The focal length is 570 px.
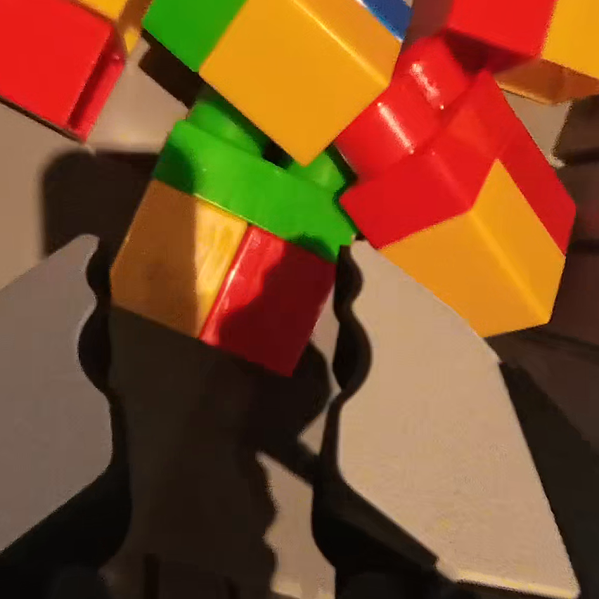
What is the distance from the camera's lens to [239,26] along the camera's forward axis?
0.444ft

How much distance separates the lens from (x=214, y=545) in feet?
0.698

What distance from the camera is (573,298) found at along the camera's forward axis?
7.51 inches

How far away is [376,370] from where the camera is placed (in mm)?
93

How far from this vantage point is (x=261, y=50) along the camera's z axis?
13.8 cm

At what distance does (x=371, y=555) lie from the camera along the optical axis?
7.3 centimetres

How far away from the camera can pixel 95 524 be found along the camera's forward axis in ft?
0.227

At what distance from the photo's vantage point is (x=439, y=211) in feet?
0.511
